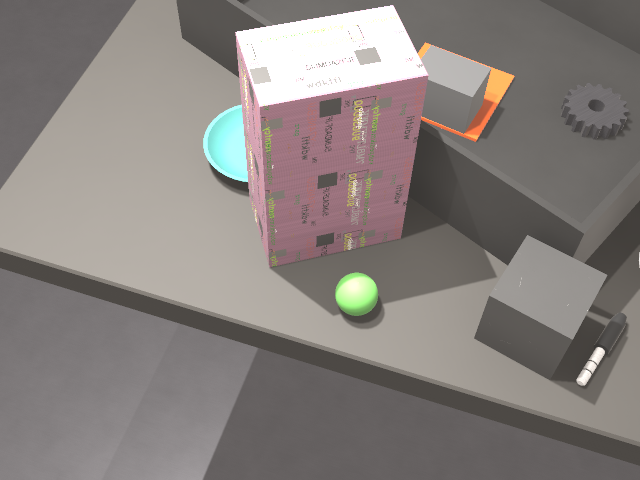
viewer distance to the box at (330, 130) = 47.2 cm
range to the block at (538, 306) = 49.3 cm
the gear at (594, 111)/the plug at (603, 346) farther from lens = The gear
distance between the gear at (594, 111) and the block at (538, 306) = 22.2 cm
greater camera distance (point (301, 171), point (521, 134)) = Point (521, 134)
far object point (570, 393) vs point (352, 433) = Point (352, 433)
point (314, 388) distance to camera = 151.1 cm
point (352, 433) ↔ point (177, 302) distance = 96.9 cm
